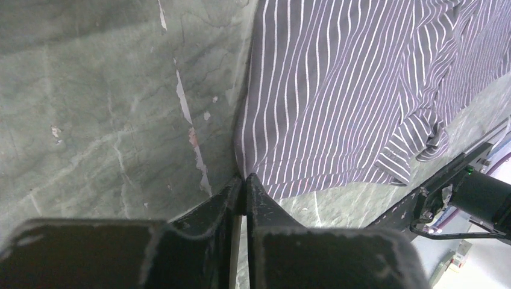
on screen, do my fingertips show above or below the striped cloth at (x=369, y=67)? below
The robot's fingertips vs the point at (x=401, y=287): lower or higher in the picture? higher
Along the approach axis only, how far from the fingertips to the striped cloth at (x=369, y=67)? 6.7cm
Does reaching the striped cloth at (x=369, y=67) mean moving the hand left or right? right
